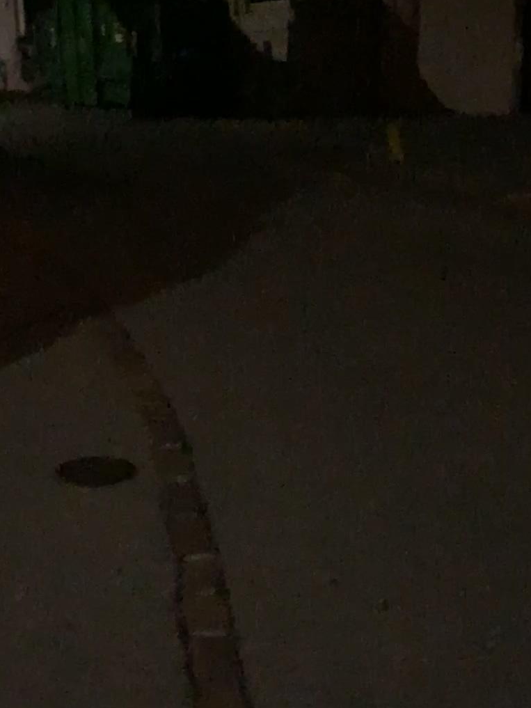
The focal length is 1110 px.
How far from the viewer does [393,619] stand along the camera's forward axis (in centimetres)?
284

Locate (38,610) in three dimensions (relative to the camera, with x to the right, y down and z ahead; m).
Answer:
(-0.58, 0.66, 2.85)

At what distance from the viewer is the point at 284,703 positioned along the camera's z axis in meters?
2.50

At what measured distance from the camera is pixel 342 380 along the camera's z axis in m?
4.72

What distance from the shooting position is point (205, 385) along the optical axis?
4667mm

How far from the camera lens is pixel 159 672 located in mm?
2608

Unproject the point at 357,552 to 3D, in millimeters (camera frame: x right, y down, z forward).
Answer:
(261, 567, 3205)

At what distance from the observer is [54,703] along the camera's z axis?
2.45 metres

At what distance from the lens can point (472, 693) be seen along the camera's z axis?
2.54 metres

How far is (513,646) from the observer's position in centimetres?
273

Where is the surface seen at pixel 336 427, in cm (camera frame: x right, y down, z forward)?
(26, 27, 417)

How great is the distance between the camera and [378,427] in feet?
13.7
